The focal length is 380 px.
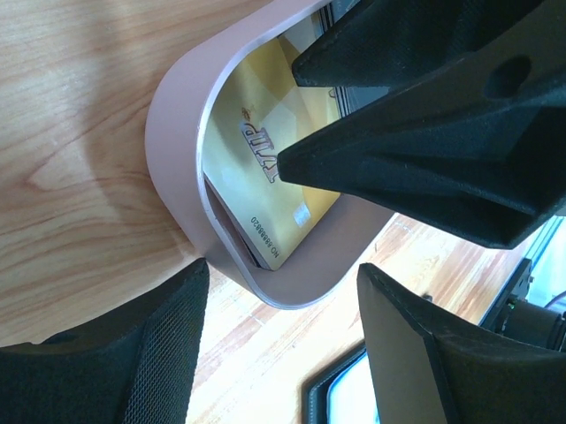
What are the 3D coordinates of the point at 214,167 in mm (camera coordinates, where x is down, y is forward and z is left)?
(-16, 137, 24)

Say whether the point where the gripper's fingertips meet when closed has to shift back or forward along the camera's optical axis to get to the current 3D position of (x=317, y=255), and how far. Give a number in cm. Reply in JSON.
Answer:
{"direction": "forward", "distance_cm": 2.5}

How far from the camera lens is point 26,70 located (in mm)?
108

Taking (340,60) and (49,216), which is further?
(340,60)

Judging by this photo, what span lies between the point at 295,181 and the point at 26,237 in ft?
0.287

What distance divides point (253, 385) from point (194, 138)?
15.4cm

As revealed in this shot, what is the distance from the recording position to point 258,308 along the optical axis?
19.4 cm

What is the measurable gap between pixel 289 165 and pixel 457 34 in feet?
0.237

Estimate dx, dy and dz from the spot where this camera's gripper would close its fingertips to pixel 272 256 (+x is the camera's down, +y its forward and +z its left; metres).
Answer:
(-0.001, 0.018, 0.006)

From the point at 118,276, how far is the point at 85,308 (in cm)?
1.5

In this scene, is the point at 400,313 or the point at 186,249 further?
the point at 186,249

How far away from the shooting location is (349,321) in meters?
0.257

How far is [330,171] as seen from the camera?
125 millimetres

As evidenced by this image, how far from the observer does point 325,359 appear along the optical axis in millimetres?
248

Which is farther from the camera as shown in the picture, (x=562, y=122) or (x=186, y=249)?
(x=186, y=249)

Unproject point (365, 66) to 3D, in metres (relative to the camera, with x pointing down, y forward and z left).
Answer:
(-0.055, 0.144, -0.031)

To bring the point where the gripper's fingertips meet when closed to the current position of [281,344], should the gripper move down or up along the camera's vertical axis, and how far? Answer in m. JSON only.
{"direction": "down", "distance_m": 0.055}

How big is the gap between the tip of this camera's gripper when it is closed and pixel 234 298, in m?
0.045

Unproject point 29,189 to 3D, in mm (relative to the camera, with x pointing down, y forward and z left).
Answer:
(-7, 115, 76)

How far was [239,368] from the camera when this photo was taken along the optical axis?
0.194 metres

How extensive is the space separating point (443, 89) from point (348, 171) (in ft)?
0.136

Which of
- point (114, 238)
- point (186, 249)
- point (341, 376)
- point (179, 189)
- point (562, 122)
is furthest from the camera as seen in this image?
point (341, 376)

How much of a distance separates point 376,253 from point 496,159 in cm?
15.9

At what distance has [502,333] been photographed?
481 mm

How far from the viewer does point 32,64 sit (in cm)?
10.8

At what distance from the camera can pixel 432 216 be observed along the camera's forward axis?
12.6 centimetres

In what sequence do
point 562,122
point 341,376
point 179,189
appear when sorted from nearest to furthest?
point 562,122, point 179,189, point 341,376
